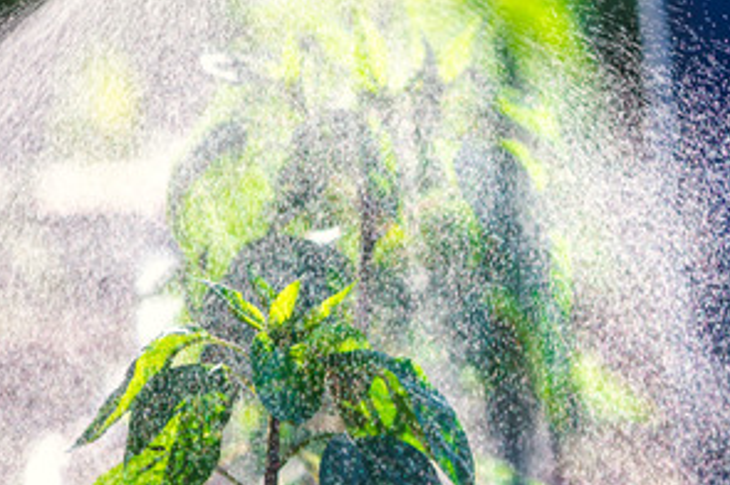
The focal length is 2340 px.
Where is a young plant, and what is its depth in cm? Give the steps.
Location: (293, 419)
Endpoints: (75, 444), (466, 439)
Apparent size = √((466 − 75)² + (444 − 439)²) = 391 px
Actual size ≈ 21.4 cm
Distance = focal length × actual size ÷ apparent size = 2340 × 21.4 ÷ 391 = 128.1 cm
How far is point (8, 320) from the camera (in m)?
1.624
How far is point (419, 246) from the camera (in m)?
1.440
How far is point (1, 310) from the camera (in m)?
1.626
